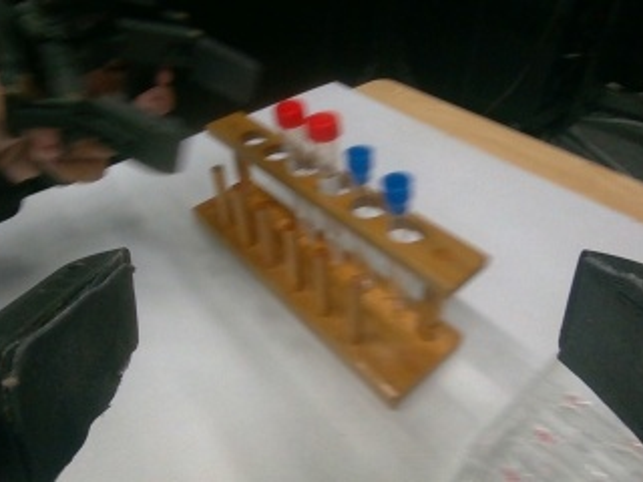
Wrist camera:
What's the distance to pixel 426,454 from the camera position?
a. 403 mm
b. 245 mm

b

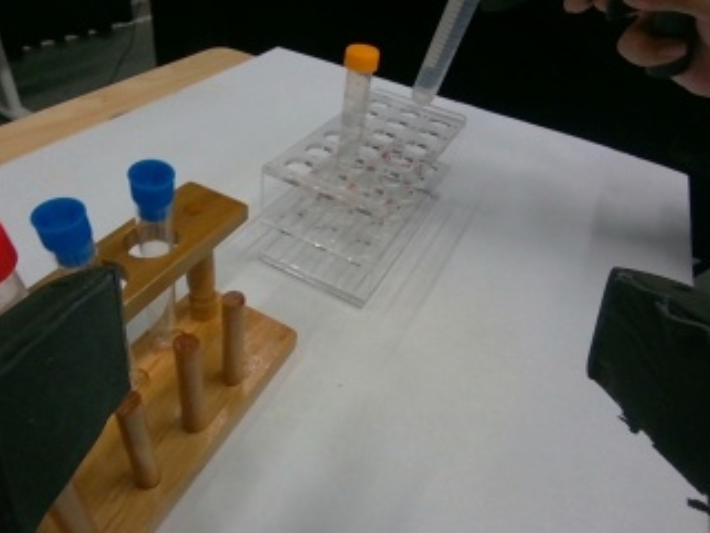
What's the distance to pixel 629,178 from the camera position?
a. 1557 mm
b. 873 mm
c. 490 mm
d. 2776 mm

c

